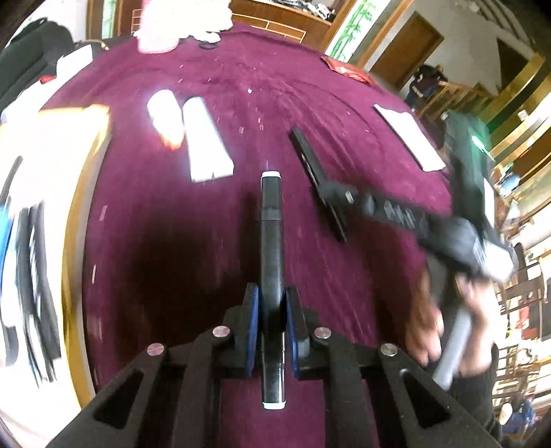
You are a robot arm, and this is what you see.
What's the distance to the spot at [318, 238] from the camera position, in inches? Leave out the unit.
8
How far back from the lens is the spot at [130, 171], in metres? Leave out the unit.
0.16
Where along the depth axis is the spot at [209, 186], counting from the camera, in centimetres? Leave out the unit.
18
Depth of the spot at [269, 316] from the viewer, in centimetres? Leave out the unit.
11
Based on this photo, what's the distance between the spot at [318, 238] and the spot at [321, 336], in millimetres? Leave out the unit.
128
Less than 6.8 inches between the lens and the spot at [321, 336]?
yes
